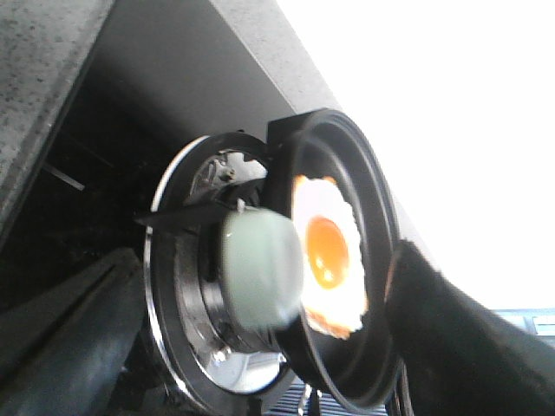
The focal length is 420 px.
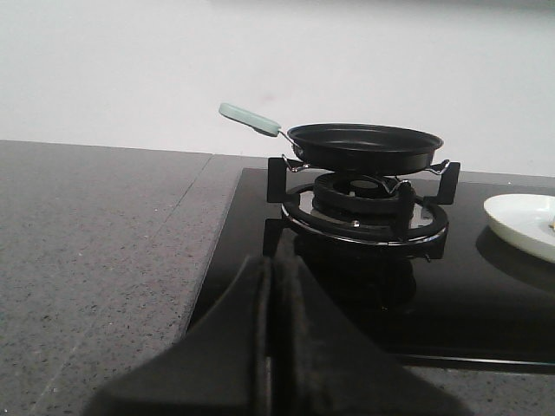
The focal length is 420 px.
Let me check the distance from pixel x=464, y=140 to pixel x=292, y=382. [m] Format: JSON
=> {"result_m": 0.733}
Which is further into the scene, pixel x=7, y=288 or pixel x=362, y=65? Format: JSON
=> {"result": "pixel x=362, y=65"}
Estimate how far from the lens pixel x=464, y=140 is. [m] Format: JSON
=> {"result_m": 0.725}
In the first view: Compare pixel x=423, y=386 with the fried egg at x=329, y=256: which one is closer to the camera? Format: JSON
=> {"result": "pixel x=423, y=386"}
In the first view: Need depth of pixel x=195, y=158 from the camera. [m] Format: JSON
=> {"result_m": 0.262}
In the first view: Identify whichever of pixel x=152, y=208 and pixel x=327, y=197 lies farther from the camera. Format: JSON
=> {"result": "pixel x=327, y=197"}
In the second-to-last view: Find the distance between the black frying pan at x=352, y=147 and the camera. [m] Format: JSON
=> {"result_m": 0.293}
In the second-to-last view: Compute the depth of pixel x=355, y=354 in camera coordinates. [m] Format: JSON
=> {"result_m": 0.272}
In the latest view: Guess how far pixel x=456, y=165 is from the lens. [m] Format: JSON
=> {"result_m": 0.474}
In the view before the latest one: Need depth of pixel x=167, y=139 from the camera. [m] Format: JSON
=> {"result_m": 0.263}
